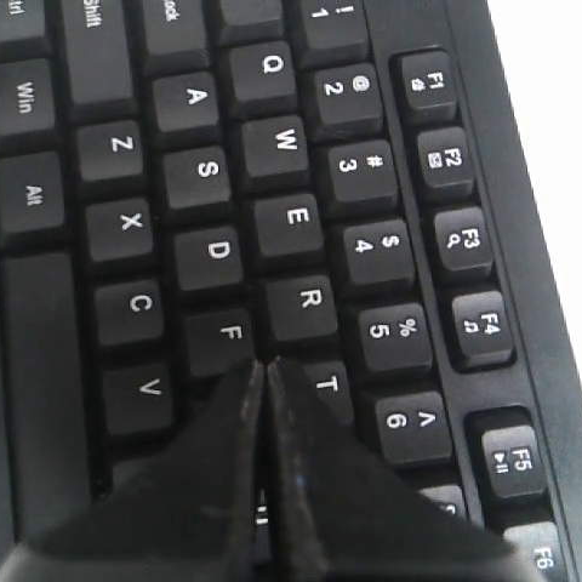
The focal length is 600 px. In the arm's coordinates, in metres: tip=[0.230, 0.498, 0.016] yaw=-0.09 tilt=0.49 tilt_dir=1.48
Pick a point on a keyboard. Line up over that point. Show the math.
Keyboard: at (181, 188)
Where the gripper would land: (263, 428)
Gap right in the image ~ -0.020 m
Gap up in the image ~ 0.052 m
Image right, in the arm's axes = (cos(yaw), sin(yaw)) = (cos(-0.09), sin(-0.09)) = (0.996, -0.090)
Image up, in the arm's axes = (-sin(yaw), cos(yaw)) = (0.090, 0.996)
Move = gap right * image right + gap up * image up = -0.020 * (0.996, -0.090) + 0.052 * (0.090, 0.996) = (-0.015, 0.054) m
New position = tip + move = (0.230, 0.498) + (-0.015, 0.054) = (0.215, 0.552) m
Distance to move = sqrt((-0.015)**2 + 0.054**2) = 0.056 m
Already lined up (within 0.02 m)? 0.056 >= 0.02, so no
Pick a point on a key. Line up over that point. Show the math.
Key: at (20, 91)
Where the gripper would land: (263, 428)
Gap right in the image ~ -0.058 m
Gap up in the image ~ 0.076 m
Image right, in the arm's axes = (cos(yaw), sin(yaw)) = (cos(-0.09), sin(-0.09)) = (0.996, -0.090)
Image up, in the arm's axes = (-sin(yaw), cos(yaw)) = (0.090, 0.996)
Move = gap right * image right + gap up * image up = -0.058 * (0.996, -0.090) + 0.076 * (0.090, 0.996) = (-0.051, 0.081) m
New position = tip + move = (0.230, 0.498) + (-0.051, 0.081) = (0.179, 0.579) m
Distance to move = sqrt((-0.051)**2 + 0.081**2) = 0.096 m
Already lined up (within 0.02 m)? 0.096 >= 0.02, so no
